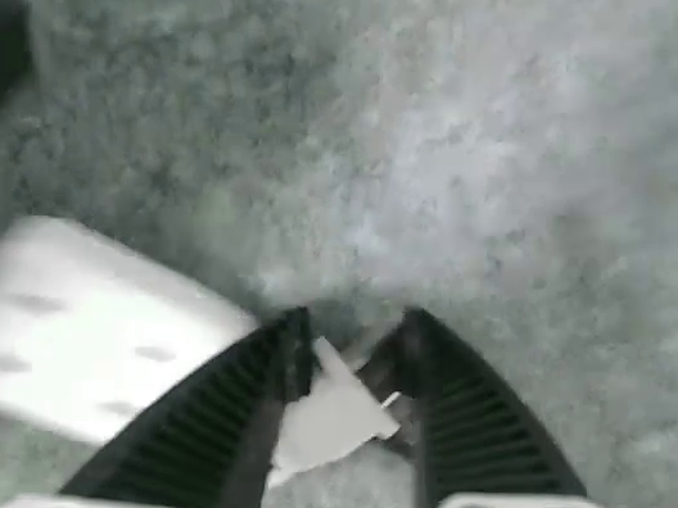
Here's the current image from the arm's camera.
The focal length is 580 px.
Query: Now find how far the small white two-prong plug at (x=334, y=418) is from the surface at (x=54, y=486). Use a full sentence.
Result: The direct distance between the surface at (x=54, y=486) and the small white two-prong plug at (x=334, y=418) works out to 7.1 centimeters.
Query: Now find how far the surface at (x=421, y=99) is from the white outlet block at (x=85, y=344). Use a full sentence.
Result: The direct distance between the white outlet block at (x=85, y=344) and the surface at (x=421, y=99) works out to 8.6 centimeters.
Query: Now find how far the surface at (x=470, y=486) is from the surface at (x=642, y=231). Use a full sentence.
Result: The direct distance between the surface at (x=642, y=231) and the surface at (x=470, y=486) works out to 7.6 centimeters.
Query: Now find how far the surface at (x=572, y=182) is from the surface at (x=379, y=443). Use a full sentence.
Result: The direct distance between the surface at (x=379, y=443) and the surface at (x=572, y=182) works out to 7.4 centimeters.
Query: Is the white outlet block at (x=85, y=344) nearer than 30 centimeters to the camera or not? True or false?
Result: true
